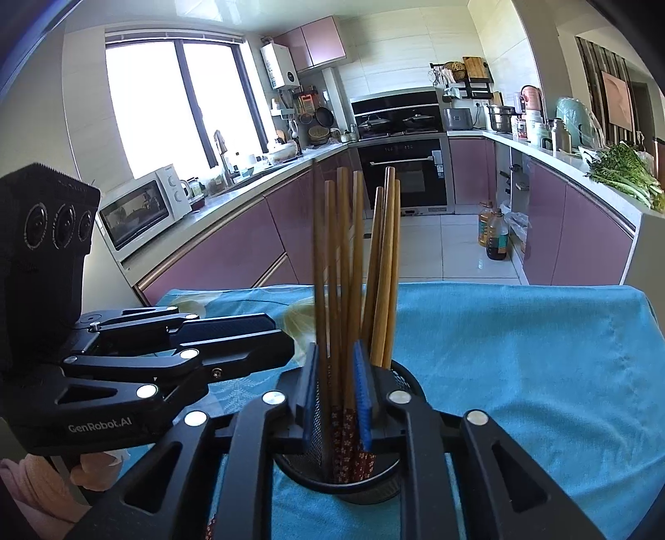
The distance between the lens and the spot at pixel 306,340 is 0.304 metres.
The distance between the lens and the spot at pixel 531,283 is 1.032 metres.
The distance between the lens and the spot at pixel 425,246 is 1.793 metres.
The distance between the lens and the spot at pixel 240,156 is 1.535 metres.
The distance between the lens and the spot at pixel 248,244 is 1.005 metres.
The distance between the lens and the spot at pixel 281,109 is 1.887 metres.
